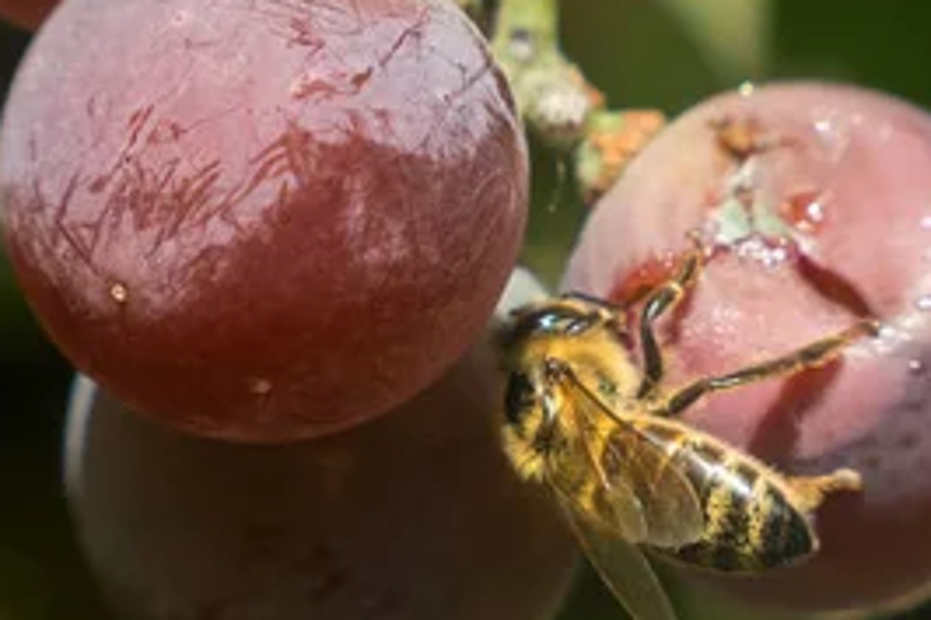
From the lens, the grape at (848, 260) is about 12.6 centimeters away.
The real-world distance between the grape at (848, 260) and the spot at pixel (575, 450) is approximately 1.2 centimeters.
Relative to the camera, the blurred grape at (323, 555) sits at a depth of 13.2 centimeters.
The spot at pixel (575, 450) is at a depth of 12.5 centimeters.
The 3D distance between the spot at pixel (726, 345) and the blurred grape at (323, 555) comes to 1.8 centimeters.
